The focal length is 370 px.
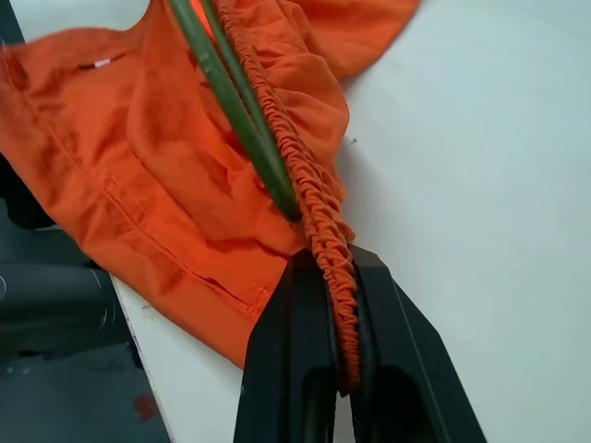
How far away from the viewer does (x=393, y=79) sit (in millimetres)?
245

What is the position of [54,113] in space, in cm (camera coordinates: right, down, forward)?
(-13.5, -6.2, 20.6)

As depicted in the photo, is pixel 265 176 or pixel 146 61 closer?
pixel 265 176

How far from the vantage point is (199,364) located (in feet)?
0.490

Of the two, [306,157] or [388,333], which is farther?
[306,157]

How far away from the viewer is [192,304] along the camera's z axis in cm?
13.9

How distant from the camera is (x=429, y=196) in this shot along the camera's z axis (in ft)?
0.638

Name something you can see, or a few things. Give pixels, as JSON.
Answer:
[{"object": "wire hanger", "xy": [240, 119]}]

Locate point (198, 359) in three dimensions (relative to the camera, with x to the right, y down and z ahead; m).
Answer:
(-0.039, 0.057, 0.150)

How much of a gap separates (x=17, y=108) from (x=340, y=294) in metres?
0.228

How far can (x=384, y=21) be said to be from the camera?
0.259 metres

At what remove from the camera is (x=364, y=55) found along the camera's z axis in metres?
0.237

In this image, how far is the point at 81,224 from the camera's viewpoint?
0.535 ft

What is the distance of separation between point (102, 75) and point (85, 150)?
2.86 inches

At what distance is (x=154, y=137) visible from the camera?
0.175m

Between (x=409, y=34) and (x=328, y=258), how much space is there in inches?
10.16

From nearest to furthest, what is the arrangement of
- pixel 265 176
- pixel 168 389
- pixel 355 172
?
1. pixel 265 176
2. pixel 168 389
3. pixel 355 172

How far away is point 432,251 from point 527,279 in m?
0.044
